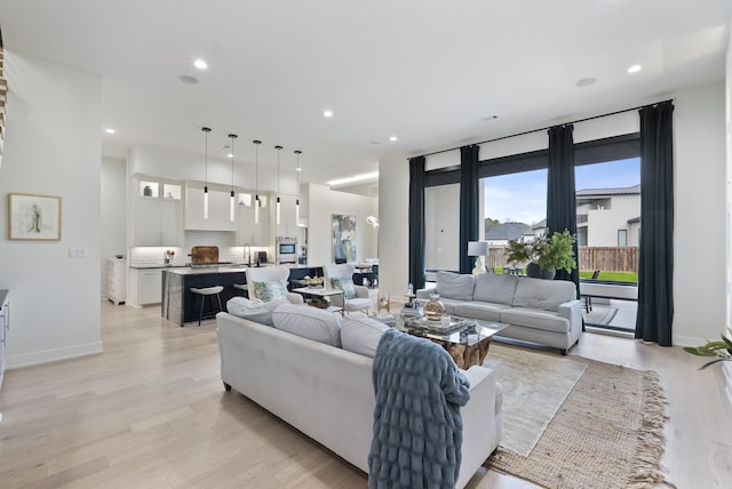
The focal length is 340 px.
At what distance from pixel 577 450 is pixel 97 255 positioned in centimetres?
511

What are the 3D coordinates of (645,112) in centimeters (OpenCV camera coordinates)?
(377, -178, 461)

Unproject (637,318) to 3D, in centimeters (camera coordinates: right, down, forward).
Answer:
(373, 101, 469)

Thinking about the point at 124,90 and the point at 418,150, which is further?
the point at 418,150

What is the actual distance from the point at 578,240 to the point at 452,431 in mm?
4980

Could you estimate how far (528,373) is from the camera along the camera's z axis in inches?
138

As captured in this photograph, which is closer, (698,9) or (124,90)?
(698,9)

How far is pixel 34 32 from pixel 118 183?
17.0 feet

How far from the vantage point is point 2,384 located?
10.4 ft

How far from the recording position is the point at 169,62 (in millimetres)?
3688

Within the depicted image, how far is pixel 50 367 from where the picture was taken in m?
3.61

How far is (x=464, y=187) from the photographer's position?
21.1 ft

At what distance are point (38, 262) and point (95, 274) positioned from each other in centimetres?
53

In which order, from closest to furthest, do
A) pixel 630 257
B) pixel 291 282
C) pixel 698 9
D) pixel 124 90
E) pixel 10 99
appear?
1. pixel 698 9
2. pixel 10 99
3. pixel 124 90
4. pixel 630 257
5. pixel 291 282

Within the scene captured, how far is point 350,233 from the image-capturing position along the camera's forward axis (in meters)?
11.6

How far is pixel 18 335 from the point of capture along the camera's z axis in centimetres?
360

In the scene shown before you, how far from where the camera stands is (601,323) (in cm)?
528

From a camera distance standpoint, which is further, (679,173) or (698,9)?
(679,173)

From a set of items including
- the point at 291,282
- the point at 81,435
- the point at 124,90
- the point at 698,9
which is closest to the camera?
the point at 81,435

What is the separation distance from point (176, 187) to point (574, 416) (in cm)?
837

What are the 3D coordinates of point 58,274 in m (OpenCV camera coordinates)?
(-3.46, 0.34, 3.85)

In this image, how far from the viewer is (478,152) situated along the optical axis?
6359mm

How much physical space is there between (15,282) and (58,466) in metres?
2.62
